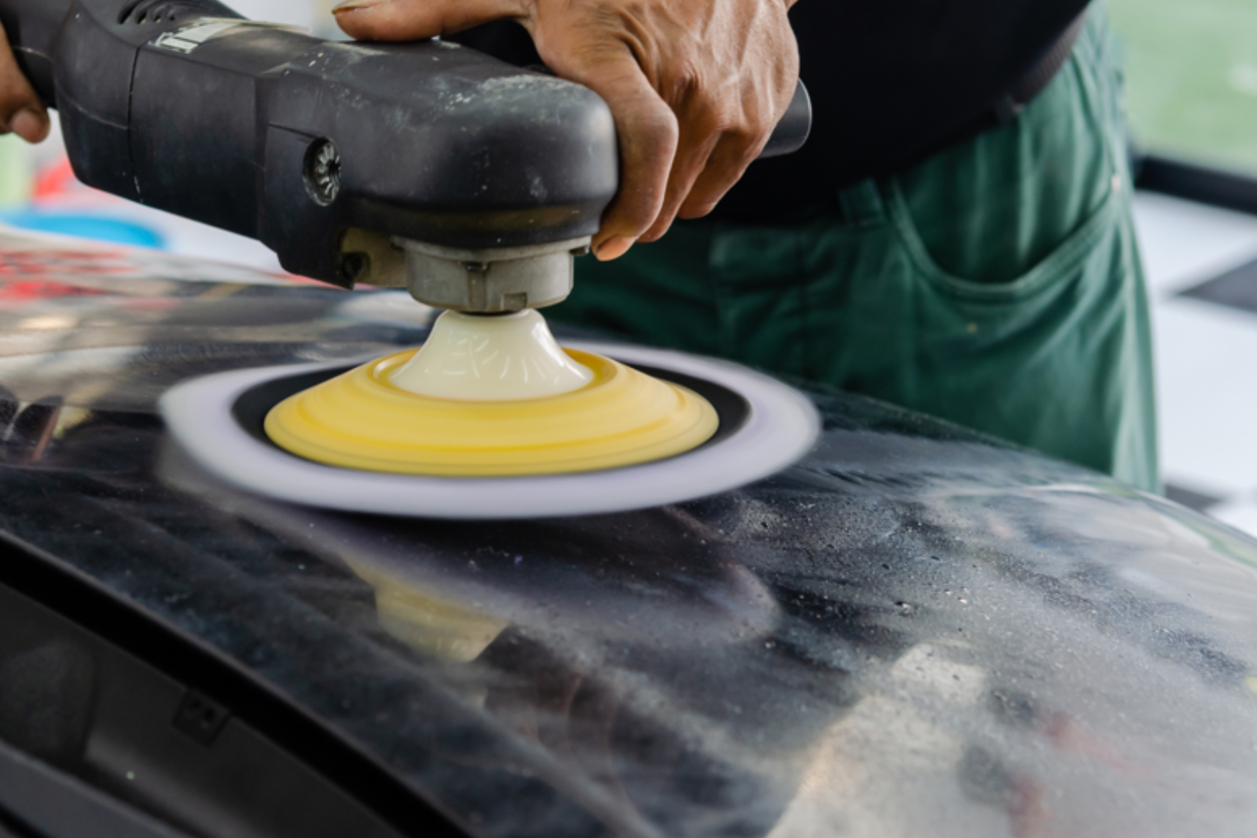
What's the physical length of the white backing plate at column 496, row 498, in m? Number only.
0.208

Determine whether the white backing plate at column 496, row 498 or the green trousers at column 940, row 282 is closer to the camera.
white backing plate

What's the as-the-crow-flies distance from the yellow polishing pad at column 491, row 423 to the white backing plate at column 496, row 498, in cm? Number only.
5.2

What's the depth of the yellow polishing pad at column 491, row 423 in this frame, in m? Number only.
0.867

